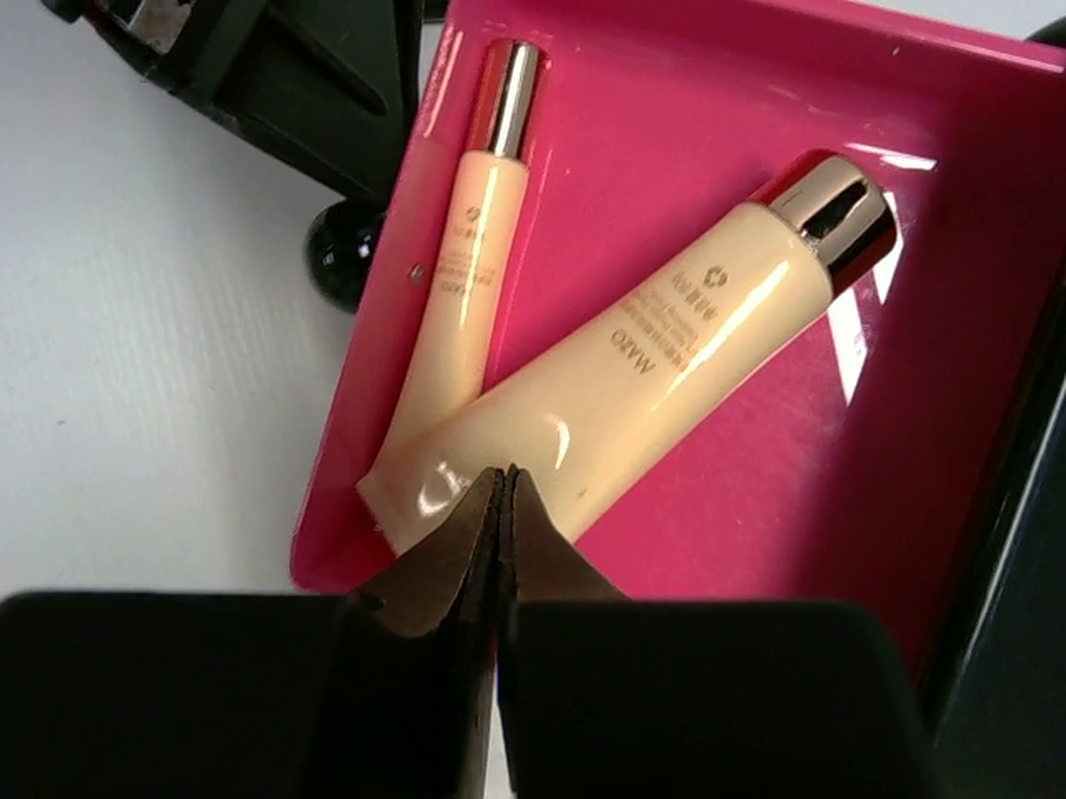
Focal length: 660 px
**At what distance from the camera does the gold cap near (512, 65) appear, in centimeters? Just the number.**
16.4

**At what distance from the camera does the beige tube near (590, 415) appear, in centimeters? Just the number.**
15.7

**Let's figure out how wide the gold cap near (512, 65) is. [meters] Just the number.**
0.014

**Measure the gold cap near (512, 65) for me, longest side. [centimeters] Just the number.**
2.8

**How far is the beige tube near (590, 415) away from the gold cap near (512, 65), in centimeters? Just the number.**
9.1

